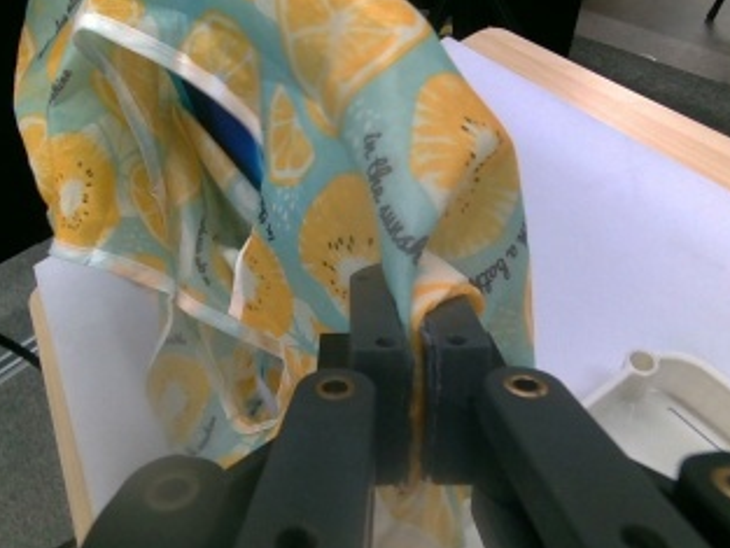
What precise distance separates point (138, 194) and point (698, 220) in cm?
37.6

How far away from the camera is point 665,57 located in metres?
1.475

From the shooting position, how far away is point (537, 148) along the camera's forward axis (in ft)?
1.470

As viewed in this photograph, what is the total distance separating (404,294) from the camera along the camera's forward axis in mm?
92

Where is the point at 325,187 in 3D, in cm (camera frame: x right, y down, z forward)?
(-1.0, -2.1, 12.6)

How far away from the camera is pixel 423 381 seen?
86 mm

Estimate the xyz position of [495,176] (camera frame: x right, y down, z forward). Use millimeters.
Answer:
(25, -19, 97)

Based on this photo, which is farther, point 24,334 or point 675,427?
point 24,334

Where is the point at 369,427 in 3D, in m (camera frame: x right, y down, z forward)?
(0.001, 0.019, 0.063)

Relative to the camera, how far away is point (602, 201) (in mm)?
401

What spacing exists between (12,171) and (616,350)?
1346 mm

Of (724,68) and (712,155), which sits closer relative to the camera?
(712,155)

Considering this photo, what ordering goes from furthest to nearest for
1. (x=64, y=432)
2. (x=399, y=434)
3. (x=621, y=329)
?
1. (x=64, y=432)
2. (x=621, y=329)
3. (x=399, y=434)

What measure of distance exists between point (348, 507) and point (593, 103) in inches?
20.50

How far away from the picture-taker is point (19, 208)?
124.9cm

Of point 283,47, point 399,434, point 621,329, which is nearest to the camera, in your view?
point 399,434

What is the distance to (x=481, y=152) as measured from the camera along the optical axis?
9.2cm

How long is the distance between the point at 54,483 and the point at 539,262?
1169 mm

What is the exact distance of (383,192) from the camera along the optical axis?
0.093 metres

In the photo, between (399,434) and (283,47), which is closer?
(399,434)

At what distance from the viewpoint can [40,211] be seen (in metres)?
1.283

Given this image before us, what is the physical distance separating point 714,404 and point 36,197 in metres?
1.434

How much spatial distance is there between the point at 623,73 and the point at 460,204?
1.656 metres
